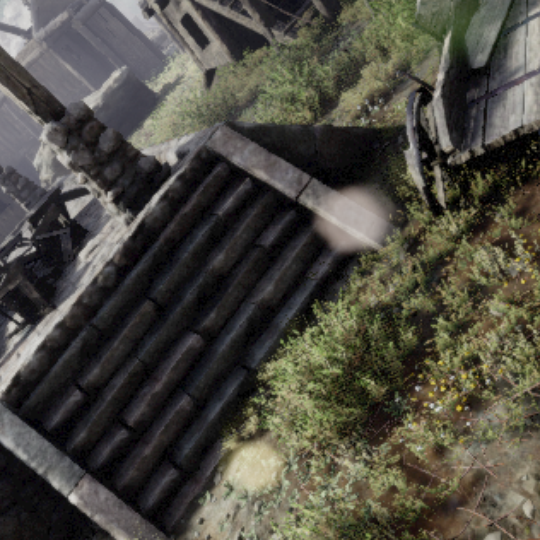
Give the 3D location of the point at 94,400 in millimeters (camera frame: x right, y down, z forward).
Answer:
(-1773, 1357, 5511)

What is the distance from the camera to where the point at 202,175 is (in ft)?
20.5

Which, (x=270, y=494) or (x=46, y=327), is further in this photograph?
(x=46, y=327)

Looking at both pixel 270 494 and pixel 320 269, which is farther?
pixel 320 269

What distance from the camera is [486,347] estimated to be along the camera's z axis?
3682 mm

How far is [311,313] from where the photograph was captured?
541 centimetres

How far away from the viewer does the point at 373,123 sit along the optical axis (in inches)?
307

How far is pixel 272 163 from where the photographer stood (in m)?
5.99

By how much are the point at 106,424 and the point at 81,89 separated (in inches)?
1224

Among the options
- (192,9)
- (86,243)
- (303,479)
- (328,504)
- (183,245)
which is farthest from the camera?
(192,9)

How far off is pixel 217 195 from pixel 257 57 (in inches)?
421

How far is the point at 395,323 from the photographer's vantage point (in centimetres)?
432

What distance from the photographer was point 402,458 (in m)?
3.56

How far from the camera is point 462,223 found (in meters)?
4.72

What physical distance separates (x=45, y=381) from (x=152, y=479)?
147 cm

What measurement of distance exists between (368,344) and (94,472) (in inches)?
115

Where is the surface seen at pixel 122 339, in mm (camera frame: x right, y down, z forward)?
(-1476, 731, 5544)

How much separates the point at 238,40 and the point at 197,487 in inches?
563

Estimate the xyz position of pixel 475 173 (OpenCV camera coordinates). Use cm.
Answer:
(187, -83, 505)

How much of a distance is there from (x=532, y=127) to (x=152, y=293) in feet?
12.2

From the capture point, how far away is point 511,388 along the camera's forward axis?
3.36m

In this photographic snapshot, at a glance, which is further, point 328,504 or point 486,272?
point 486,272

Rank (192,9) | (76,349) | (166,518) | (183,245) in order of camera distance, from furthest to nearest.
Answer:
1. (192,9)
2. (183,245)
3. (76,349)
4. (166,518)
